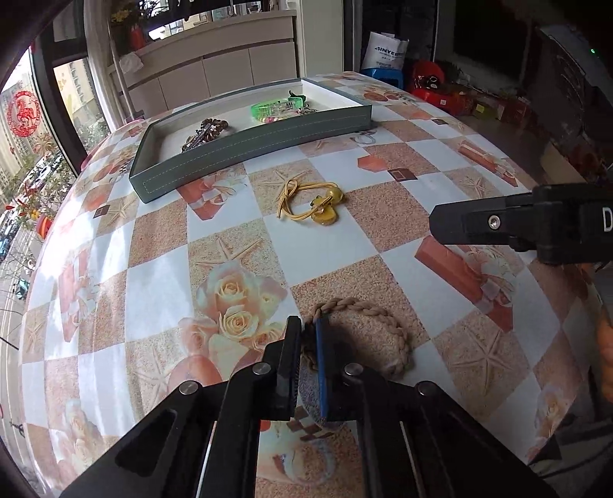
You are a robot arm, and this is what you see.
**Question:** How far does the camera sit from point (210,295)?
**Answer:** 14.2 centimeters

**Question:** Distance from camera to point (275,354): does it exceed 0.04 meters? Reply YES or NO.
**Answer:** YES

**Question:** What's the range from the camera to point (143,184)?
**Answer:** 18.6 centimeters

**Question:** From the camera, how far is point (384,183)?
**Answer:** 19.8 centimeters

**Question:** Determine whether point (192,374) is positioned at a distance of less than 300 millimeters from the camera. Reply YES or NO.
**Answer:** YES

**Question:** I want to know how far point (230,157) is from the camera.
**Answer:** 21.7 centimeters

